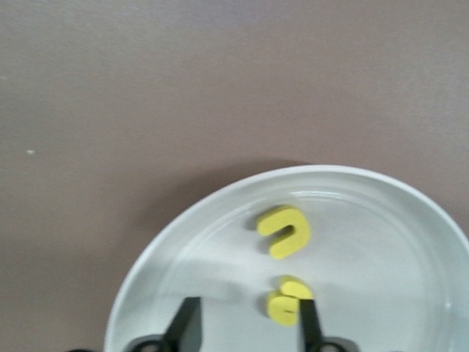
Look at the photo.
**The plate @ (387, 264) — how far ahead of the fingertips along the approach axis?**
Approx. 43 mm

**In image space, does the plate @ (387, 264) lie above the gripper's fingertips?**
Yes

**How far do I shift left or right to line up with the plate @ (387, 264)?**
Right 73 mm

